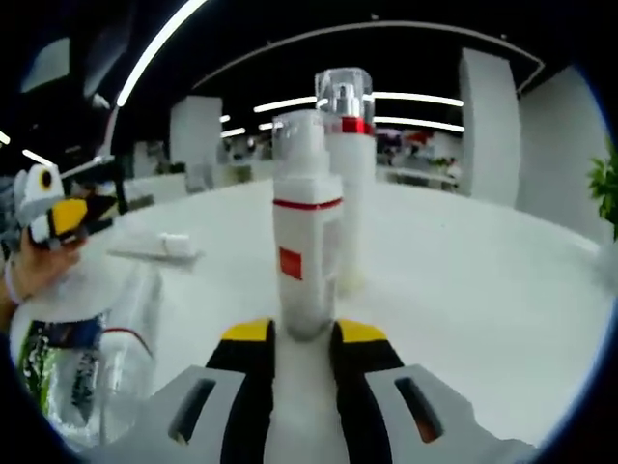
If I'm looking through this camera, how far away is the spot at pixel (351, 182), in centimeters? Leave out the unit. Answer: 12.7
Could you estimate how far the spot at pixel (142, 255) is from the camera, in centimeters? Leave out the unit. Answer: 19.9
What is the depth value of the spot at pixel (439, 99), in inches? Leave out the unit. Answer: 107.1
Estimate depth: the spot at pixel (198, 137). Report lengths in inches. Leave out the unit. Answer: 136.8
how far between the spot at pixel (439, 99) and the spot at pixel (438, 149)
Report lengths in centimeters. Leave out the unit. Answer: 106.4
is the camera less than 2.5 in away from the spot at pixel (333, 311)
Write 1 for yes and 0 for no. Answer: 0
